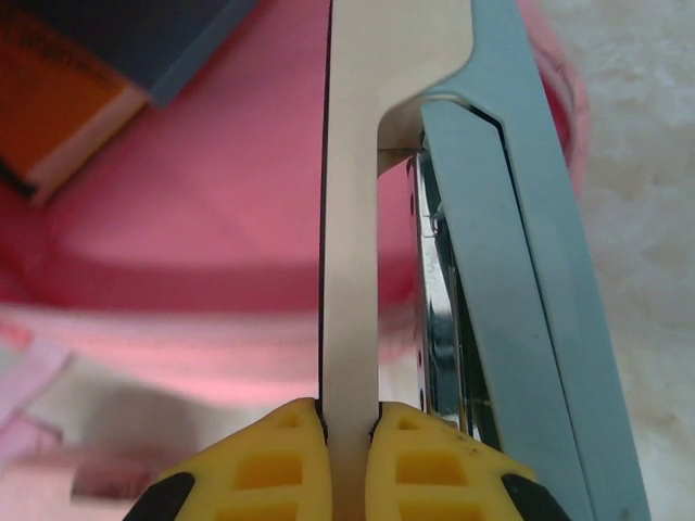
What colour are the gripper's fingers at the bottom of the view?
Yellow with black parts

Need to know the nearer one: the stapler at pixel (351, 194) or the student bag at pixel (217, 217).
the stapler

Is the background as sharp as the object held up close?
No, the background is noticeably blurrier than the object in the gripper.

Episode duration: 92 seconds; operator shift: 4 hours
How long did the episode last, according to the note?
The episode lasted 92 seconds.

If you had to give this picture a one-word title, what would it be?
Grasp

